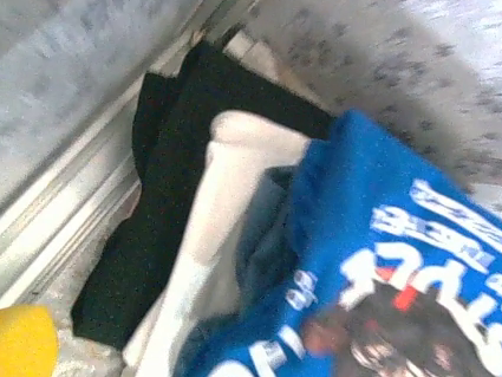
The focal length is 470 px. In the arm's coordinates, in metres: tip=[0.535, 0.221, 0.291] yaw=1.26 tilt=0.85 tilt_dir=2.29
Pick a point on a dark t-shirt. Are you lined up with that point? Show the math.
Dark t-shirt: at (174, 193)
Going straight down, the gripper lands at: (94, 293)
Error right in the picture ≈ 0.041 m
Error up in the picture ≈ 0.067 m
Picture right, in the arm's axes = (cos(yaw), sin(yaw)) = (cos(1.26), sin(1.26)) = (0.306, 0.952)
Picture up, in the arm's axes = (-sin(yaw), cos(yaw)) = (-0.952, 0.306)
Move = error right × picture right + error up × picture up = 0.041 × (0.306, 0.952) + 0.067 × (-0.952, 0.306) = (-0.051, 0.060) m
Target = tip + move = (0.535, 0.221) + (-0.051, 0.060) = (0.484, 0.281) m
Length of the move = √((-0.051)² + 0.060²) = 0.079 m
Lined up (within 0.02 m)? 0.079 ≥ 0.02, so no
